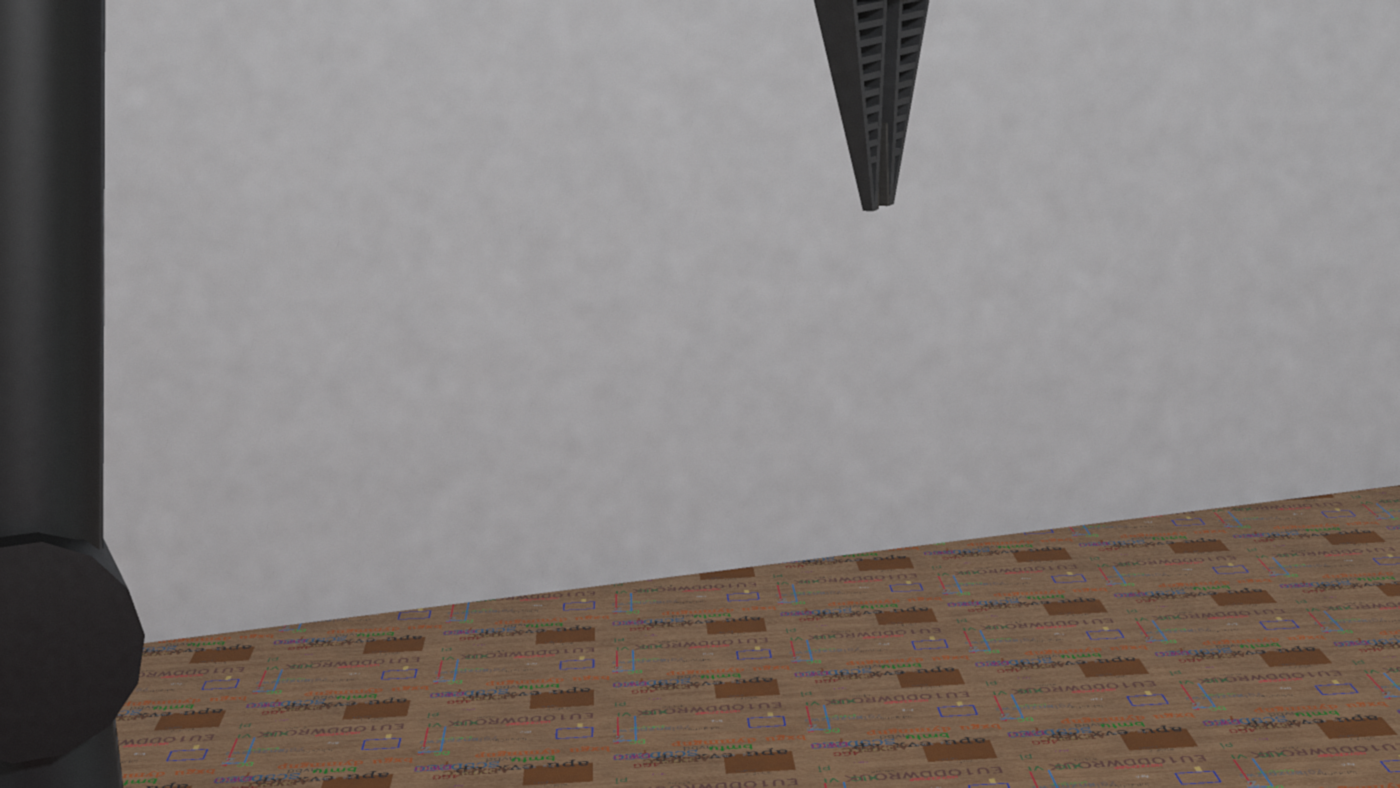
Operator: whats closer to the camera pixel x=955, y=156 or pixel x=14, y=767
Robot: Pixel x=14, y=767
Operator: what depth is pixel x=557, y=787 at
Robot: Roughly 2.91 meters
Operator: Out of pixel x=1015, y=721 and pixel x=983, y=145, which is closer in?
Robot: Pixel x=1015, y=721
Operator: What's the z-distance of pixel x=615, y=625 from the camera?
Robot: Roughly 3.52 meters
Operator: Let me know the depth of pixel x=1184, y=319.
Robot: Roughly 3.89 meters
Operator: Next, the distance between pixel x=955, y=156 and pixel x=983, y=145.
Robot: Roughly 0.05 meters
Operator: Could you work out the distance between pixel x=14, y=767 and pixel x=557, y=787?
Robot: Roughly 2.18 meters
